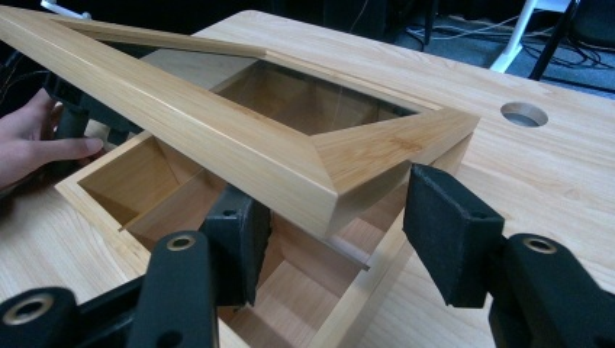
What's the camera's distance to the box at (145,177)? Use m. Looks like 0.28m.
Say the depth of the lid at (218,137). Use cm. 9cm from the camera.
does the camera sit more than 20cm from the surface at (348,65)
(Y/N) Y
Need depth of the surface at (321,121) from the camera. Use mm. Around 328mm.
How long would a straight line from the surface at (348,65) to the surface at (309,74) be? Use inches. Just about 7in.
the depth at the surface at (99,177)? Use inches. Close to 10in.
